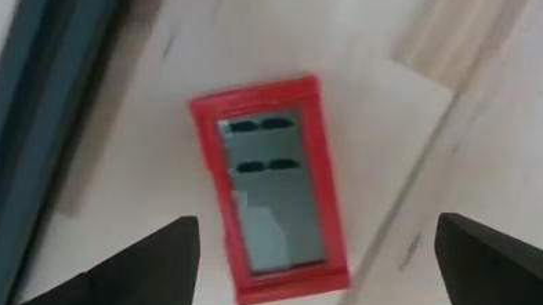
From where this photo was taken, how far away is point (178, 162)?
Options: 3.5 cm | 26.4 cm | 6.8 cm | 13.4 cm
13.4 cm
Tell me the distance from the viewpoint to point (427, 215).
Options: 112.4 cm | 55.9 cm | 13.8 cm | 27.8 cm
13.8 cm
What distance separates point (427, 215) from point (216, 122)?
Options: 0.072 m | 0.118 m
0.072 m
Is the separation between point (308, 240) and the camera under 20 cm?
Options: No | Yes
Yes
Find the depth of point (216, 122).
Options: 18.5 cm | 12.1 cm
12.1 cm
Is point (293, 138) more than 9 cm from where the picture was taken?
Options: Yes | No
Yes
